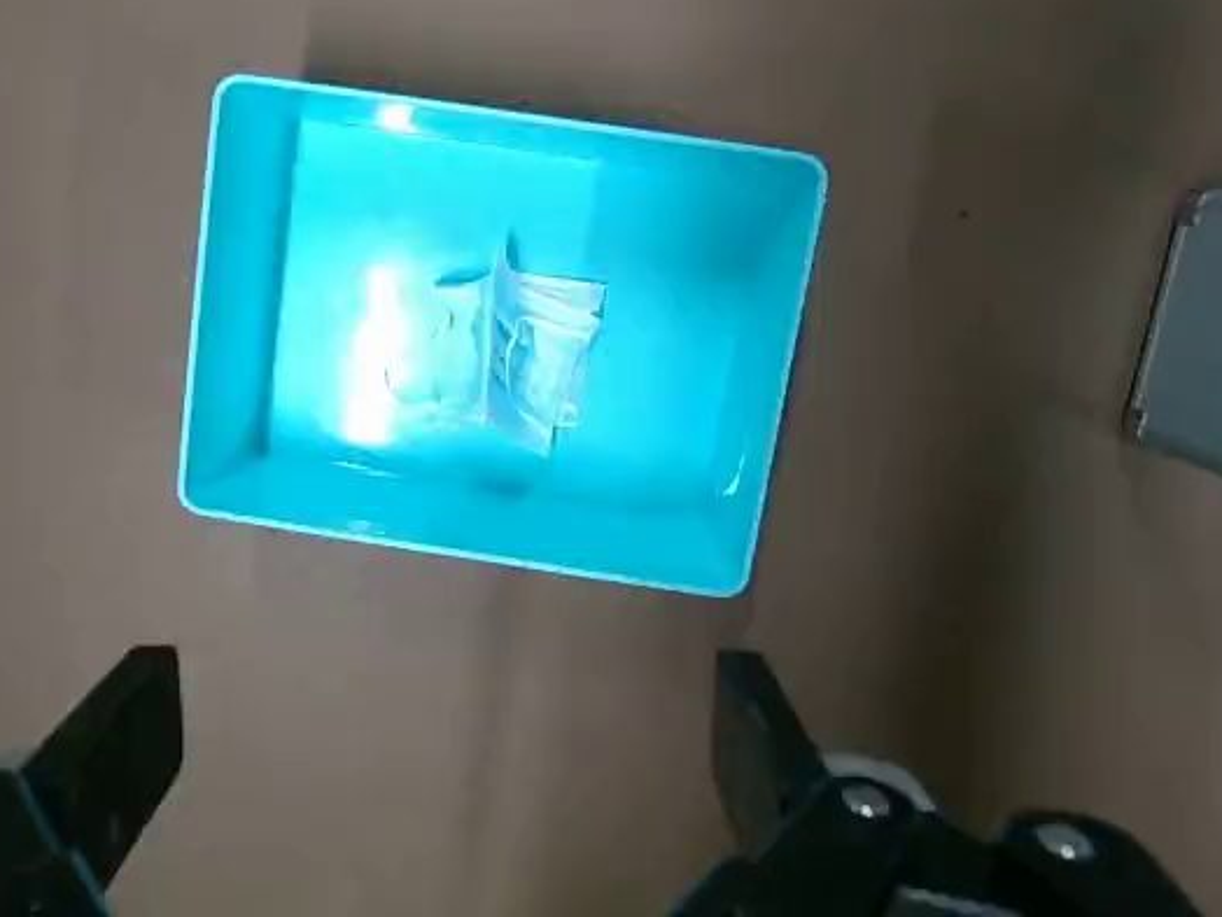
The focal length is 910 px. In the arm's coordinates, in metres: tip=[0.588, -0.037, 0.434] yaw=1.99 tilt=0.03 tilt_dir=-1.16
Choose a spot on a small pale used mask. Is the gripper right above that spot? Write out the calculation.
Small pale used mask: pixel (507, 346)
Going straight down, the gripper lands at: (522, 364)
Error right in the image ≈ -0.010 m
Error up in the image ≈ 0.012 m
Image right, in the arm's axes = (cos(yaw), sin(yaw)) = (cos(1.99), sin(1.99)) = (-0.407, 0.913)
Image up, in the arm's axes = (-sin(yaw), cos(yaw)) = (-0.913, -0.407)
Move = error right × image right + error up × image up = -0.010 × (-0.407, 0.913) + 0.012 × (-0.913, -0.407) = (-0.007, -0.014) m
New position = tip + move = (0.588, -0.037) + (-0.007, -0.014) = (0.581, -0.051) m
Length of the move = √((-0.007)² + (-0.014)²) = 0.016 m
Lined up (within 0.02 m)? 0.016 < 0.02, so yes
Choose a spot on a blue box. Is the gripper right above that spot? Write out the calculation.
Blue box: pixel (476, 533)
Going straight down, the gripper lands at: (522, 364)
Error right in the image ≈ -0.025 m
Error up in the image ≈ -0.091 m
Image right, in the arm's axes = (cos(yaw), sin(yaw)) = (cos(1.99), sin(1.99)) = (-0.407, 0.913)
Image up, in the arm's axes = (-sin(yaw), cos(yaw)) = (-0.913, -0.407)
Move = error right × image right + error up × image up = -0.025 × (-0.407, 0.913) + (-0.091) × (-0.913, -0.407) = (0.093, 0.014) m
New position = tip + move = (0.588, -0.037) + (0.093, 0.014) = (0.681, -0.023) m
Length of the move = √(0.093² + 0.014²) = 0.094 m
Lined up (within 0.02 m)? 0.094 ≥ 0.02, so no
